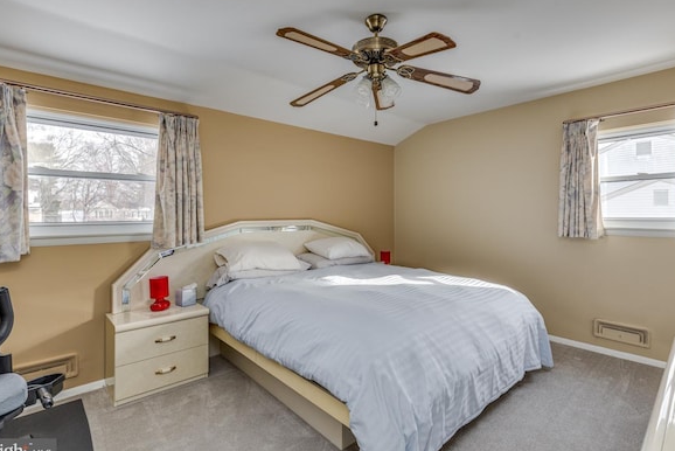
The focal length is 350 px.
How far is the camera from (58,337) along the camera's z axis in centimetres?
273

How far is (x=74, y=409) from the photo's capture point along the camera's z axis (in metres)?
2.55

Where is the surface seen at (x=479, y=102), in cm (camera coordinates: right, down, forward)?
(155, -135, 377)

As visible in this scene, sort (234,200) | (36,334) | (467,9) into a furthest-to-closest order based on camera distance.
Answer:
(234,200)
(36,334)
(467,9)

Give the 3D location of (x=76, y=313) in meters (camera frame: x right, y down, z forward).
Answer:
(-1.99, 0.67, 2.79)

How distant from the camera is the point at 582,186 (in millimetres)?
3256

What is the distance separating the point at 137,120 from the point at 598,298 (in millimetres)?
4477

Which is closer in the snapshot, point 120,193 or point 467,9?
point 467,9

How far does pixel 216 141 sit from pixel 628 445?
3.82 m

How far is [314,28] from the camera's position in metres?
2.29

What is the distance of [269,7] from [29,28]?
1500mm

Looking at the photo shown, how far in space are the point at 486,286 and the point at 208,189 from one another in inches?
105

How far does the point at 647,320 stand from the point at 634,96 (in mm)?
1984

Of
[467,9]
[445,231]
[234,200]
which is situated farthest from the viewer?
[445,231]

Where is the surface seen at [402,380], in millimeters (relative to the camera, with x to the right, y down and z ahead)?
(311, 736, 1697)

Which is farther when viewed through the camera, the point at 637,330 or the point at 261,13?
the point at 637,330

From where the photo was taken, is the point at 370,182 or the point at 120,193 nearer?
the point at 120,193

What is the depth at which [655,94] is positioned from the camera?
2918 millimetres

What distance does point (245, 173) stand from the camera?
3.72 meters

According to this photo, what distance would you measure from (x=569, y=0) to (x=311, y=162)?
289 cm

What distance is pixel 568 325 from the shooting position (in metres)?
3.51

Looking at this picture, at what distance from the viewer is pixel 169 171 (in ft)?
9.98

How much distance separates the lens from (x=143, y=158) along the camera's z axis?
10.4ft
